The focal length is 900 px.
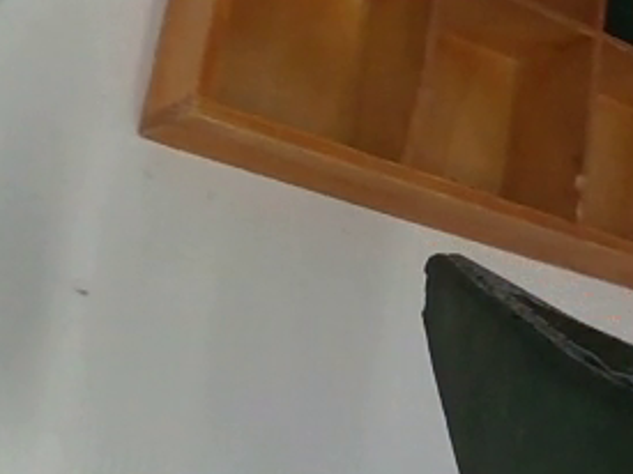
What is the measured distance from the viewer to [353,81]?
0.372 metres

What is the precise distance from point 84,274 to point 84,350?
1.04 inches

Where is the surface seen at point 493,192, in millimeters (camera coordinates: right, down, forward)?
(76, -20, 406)

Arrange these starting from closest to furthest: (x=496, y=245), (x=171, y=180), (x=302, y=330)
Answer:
(x=171, y=180) < (x=302, y=330) < (x=496, y=245)

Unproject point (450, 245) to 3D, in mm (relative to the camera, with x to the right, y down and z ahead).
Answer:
(56, 3, 399)

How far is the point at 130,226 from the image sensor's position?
322mm

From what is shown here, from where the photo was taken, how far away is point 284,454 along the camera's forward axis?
1.146ft

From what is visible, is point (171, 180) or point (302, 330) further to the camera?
point (302, 330)

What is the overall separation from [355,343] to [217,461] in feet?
0.242

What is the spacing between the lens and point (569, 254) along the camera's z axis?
40.0cm

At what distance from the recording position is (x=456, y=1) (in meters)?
0.367

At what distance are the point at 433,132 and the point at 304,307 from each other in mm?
96

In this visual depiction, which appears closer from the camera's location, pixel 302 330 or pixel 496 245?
pixel 302 330

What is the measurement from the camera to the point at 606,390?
0.312ft

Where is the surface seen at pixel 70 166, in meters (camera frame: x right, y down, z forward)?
(-0.088, -0.025, 0.312)

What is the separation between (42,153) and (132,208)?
0.127 feet

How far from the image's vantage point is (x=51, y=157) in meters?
0.309

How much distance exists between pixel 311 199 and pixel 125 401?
0.358 feet

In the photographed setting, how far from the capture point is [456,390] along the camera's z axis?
141 millimetres

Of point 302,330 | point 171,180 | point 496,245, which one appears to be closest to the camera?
point 171,180

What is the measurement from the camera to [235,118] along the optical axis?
29.3 cm

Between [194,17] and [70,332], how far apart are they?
0.118 m
